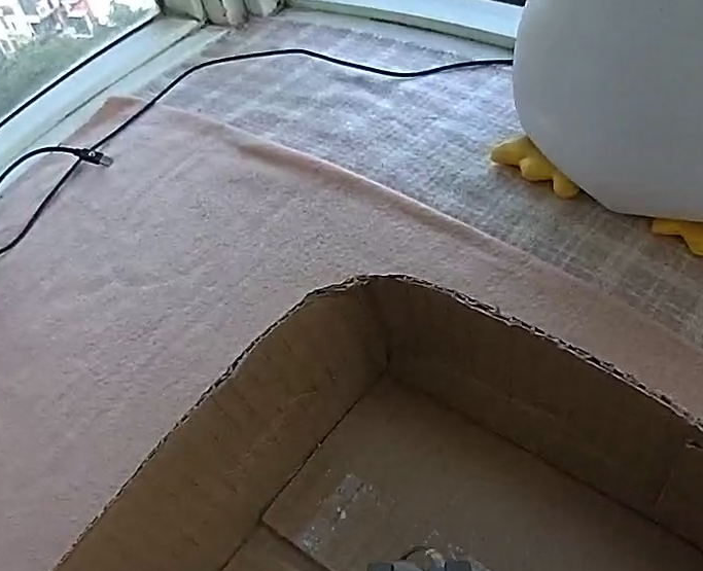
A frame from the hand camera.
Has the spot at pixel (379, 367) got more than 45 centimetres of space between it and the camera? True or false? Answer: false
